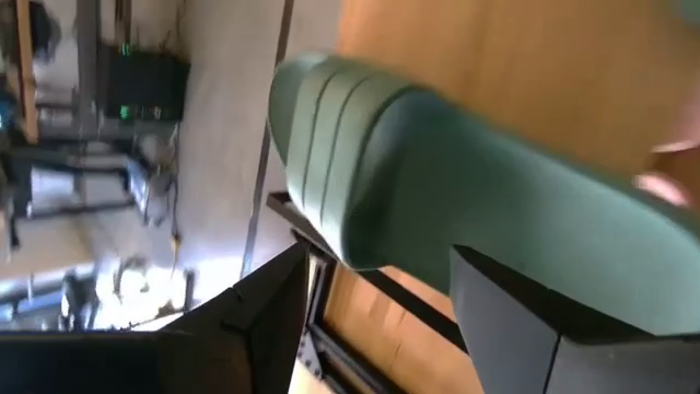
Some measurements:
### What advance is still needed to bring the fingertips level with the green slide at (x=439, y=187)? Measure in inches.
around 3.1 in

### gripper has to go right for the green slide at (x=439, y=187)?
yes

